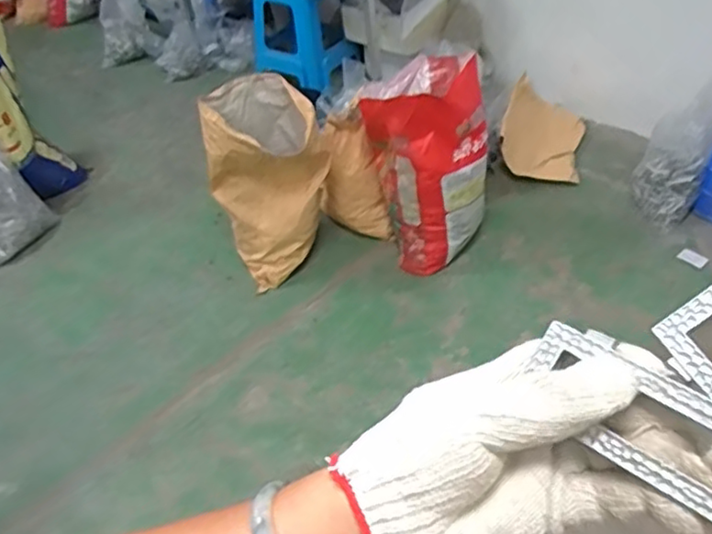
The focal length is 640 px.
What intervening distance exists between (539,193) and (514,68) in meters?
0.68

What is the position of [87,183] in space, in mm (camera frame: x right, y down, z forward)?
(-1022, -316, 2446)

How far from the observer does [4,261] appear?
2130mm

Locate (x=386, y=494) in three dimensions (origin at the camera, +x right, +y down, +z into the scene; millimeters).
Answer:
(13, 96, 270)

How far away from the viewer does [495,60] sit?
2.49 meters

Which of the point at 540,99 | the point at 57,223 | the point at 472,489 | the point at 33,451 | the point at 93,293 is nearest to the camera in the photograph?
the point at 472,489

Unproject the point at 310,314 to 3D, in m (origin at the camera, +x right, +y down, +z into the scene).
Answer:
(-0.130, 0.135, 1.832)

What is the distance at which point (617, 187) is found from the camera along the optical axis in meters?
2.03

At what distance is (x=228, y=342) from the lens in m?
1.77

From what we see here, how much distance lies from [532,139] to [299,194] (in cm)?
103.4

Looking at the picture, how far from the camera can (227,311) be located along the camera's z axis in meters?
1.84

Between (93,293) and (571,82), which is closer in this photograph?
(93,293)

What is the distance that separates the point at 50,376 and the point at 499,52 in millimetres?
1937

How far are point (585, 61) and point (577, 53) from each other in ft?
0.14

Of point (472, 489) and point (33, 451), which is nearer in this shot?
point (472, 489)

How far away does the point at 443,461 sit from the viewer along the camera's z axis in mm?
260

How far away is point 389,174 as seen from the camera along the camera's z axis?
1770mm

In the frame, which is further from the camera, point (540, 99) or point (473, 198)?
point (540, 99)

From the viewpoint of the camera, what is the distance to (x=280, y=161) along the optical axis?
1.69 m

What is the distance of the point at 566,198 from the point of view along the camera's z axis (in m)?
2.00

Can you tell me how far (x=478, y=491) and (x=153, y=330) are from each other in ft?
5.47

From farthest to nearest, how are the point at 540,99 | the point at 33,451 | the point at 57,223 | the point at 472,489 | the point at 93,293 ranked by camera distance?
the point at 540,99
the point at 57,223
the point at 93,293
the point at 33,451
the point at 472,489

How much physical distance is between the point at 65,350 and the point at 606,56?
2.09 metres
